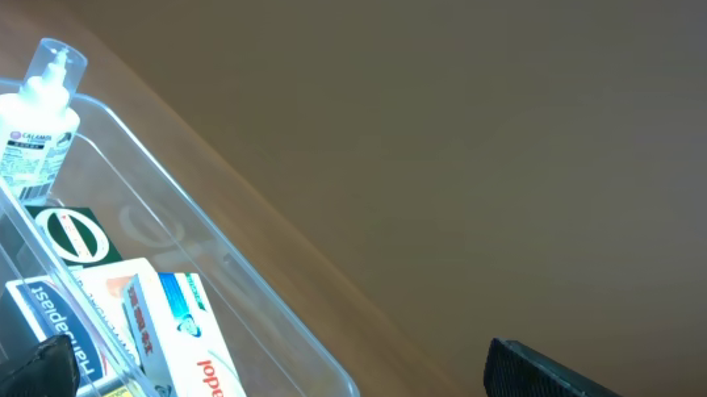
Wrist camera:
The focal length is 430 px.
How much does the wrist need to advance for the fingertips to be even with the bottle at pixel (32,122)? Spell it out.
Twenty centimetres
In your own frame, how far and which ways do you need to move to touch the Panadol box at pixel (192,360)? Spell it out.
Left six centimetres; down twelve centimetres; forward twelve centimetres
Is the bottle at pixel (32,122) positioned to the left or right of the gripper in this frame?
Left
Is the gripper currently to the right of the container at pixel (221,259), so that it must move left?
Yes
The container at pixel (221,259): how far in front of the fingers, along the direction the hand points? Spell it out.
Nineteen centimetres
